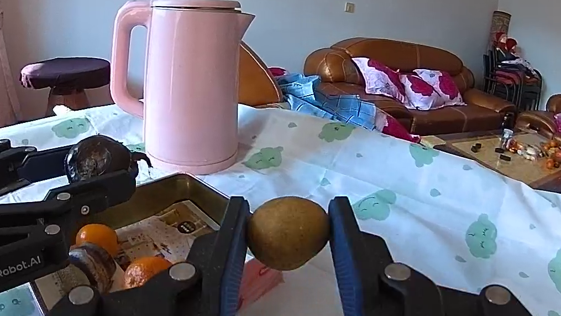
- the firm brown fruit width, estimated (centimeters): 2.7
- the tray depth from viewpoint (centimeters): 34.4
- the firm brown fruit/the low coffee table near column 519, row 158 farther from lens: low coffee table
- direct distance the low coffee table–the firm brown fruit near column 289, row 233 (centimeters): 193.2
